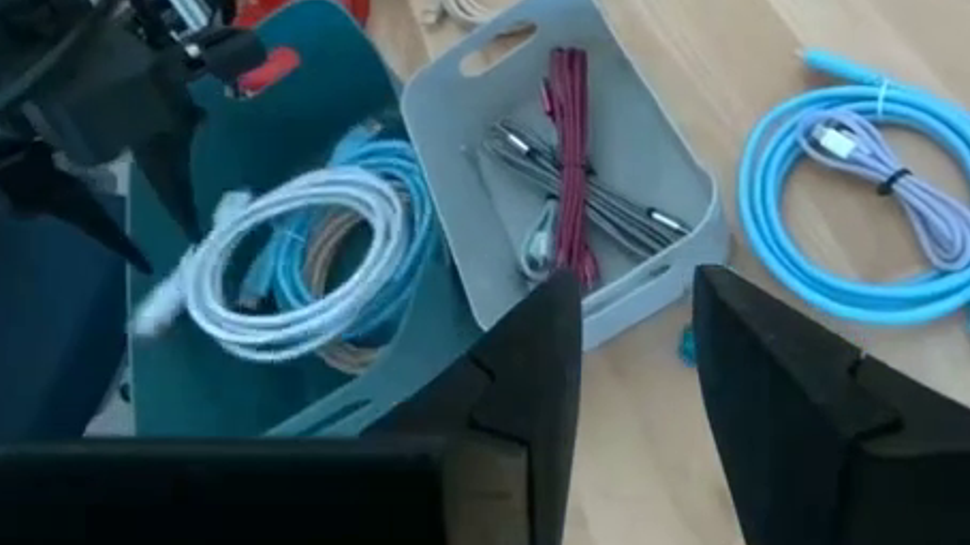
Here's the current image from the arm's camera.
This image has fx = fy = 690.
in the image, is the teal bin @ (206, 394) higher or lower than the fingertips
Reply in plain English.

The teal bin @ (206, 394) is lower in the image.

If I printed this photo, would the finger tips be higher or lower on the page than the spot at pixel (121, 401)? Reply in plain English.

In the photo, the finger tips appear higher than the spot at pixel (121, 401).

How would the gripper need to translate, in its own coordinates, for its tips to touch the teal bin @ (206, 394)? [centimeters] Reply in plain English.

Go 23.3 cm left, 21.6 cm down and 25.0 cm forward.

